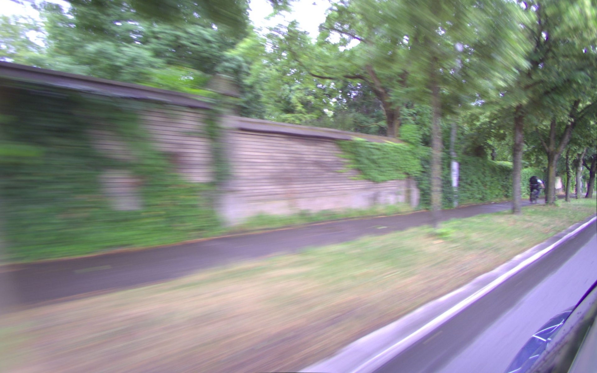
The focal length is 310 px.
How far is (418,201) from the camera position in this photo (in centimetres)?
1220

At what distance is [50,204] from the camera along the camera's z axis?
14.7 feet

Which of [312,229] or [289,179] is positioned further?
[289,179]

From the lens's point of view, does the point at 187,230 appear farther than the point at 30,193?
Yes

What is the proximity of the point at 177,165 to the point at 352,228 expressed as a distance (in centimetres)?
429

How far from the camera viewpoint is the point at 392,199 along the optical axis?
1135cm

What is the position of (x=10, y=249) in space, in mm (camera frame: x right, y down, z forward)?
(-3852, 868, 4189)

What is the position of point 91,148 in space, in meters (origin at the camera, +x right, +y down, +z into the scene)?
(-3.29, -0.54, 5.00)

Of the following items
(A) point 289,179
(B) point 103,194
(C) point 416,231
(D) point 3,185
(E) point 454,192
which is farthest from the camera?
(E) point 454,192

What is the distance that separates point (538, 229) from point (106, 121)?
1057cm

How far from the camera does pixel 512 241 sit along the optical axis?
6.52 metres

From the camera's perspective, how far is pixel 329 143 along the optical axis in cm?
898

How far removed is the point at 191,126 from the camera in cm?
618

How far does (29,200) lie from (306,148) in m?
5.82

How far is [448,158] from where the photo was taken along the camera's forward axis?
14100 millimetres

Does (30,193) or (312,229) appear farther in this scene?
(312,229)

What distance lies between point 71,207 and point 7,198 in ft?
2.39

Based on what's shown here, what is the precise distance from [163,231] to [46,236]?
1.64 m

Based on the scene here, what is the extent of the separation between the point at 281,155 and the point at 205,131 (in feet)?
6.90

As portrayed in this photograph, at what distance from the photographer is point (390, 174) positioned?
11220 mm

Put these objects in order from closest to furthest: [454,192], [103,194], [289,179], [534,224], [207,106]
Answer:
[103,194], [207,106], [289,179], [534,224], [454,192]

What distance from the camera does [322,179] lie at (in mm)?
8838

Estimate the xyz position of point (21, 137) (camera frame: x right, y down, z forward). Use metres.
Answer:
(-3.88, -0.62, 4.39)
